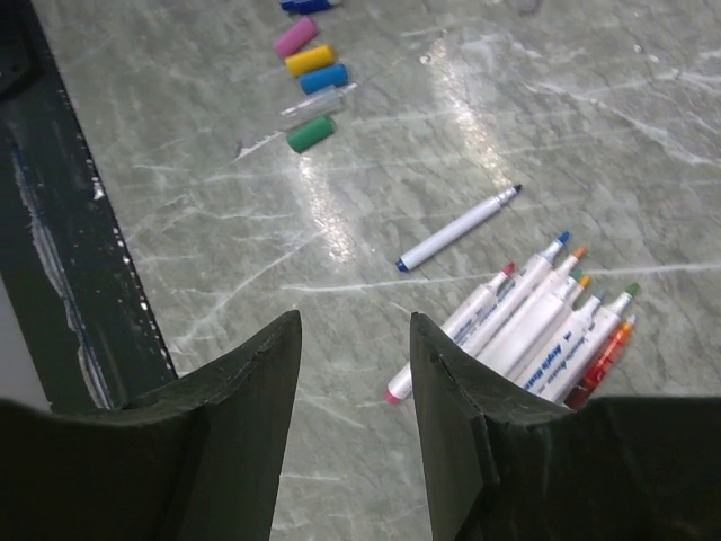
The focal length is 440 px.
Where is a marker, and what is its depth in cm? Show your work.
Location: (493, 203)
Edge pixels: (397, 268), (521, 186)
Size in pixels = √((521 - 397)² + (268 - 186)²) = 149 px
True size ≈ 8.8 cm
Depth = focal length × true size / size in pixels = 440 × 8.8 / 149 = 26.0 cm
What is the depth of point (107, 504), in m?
0.049
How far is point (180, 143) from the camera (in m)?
0.324
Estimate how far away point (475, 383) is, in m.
0.087
